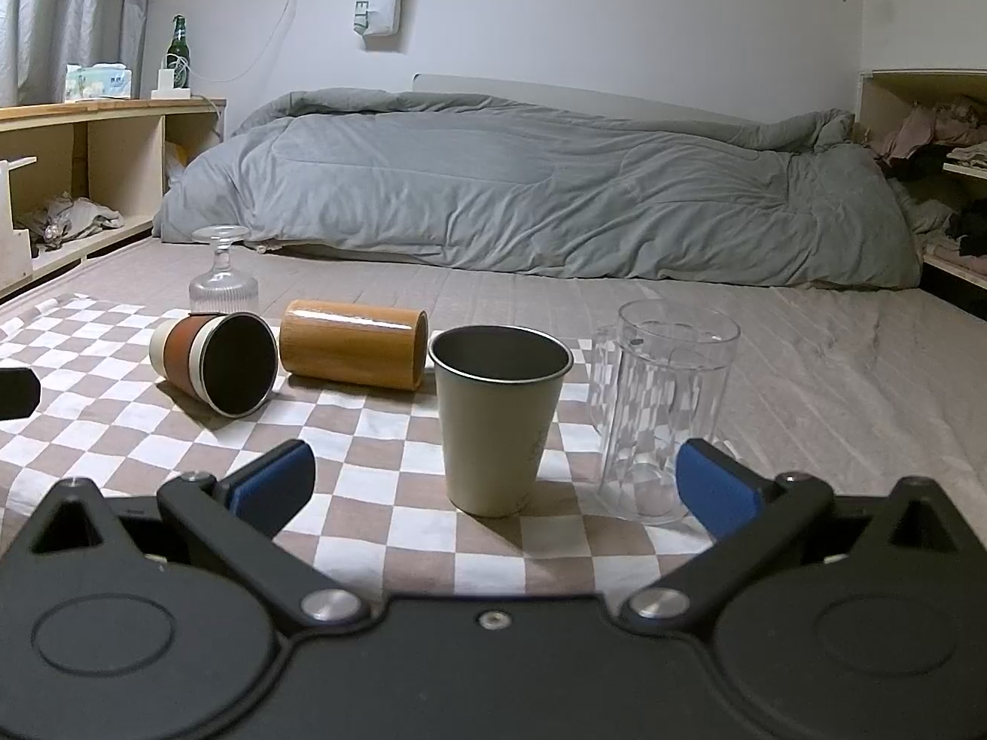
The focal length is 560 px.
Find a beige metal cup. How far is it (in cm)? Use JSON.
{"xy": [498, 415], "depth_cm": 29.9}
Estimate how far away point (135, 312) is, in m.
0.563
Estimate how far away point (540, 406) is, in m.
0.305
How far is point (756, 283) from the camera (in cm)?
117.5
